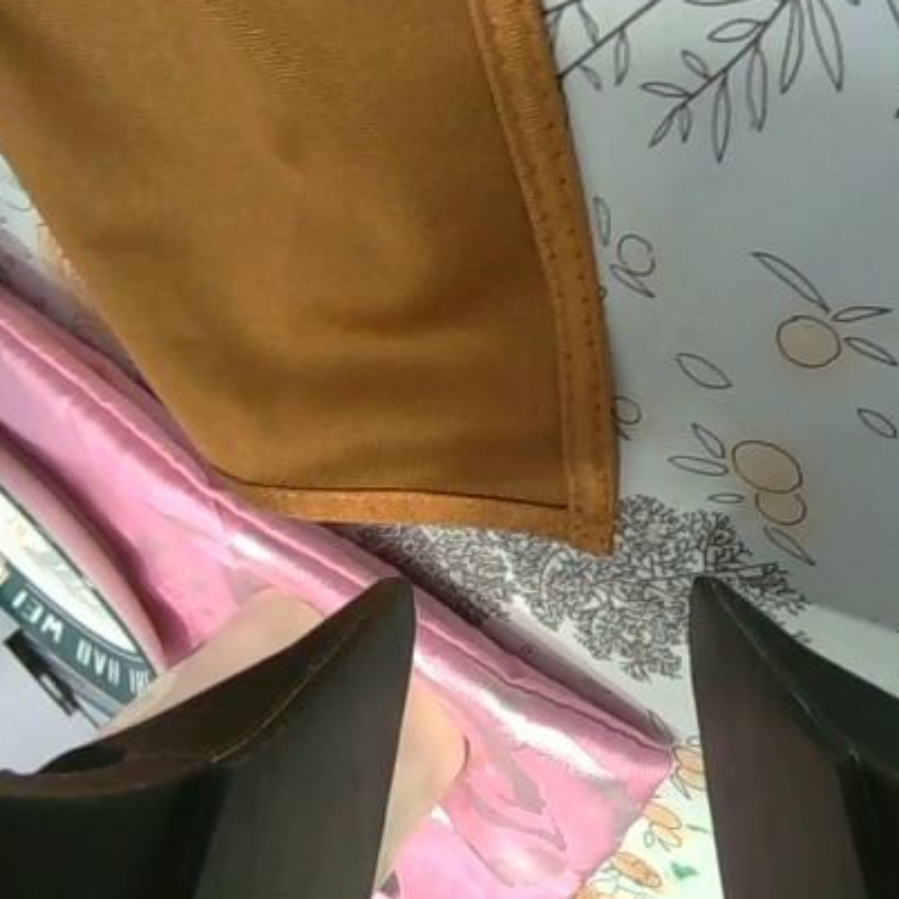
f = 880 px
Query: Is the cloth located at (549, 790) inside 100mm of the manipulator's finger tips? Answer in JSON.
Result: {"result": true}
